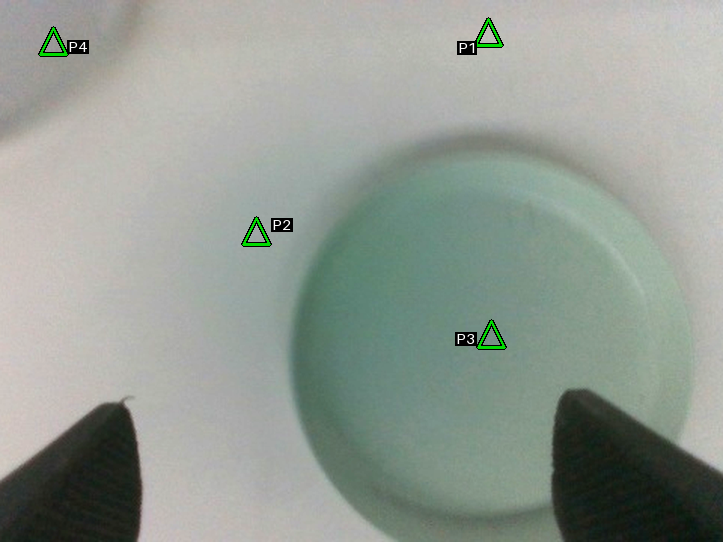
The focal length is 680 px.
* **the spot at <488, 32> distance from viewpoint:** 34.8cm
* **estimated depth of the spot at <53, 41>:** 31.3cm
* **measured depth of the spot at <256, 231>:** 31.4cm
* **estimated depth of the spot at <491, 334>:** 32.1cm
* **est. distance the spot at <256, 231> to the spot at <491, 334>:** 11.9cm
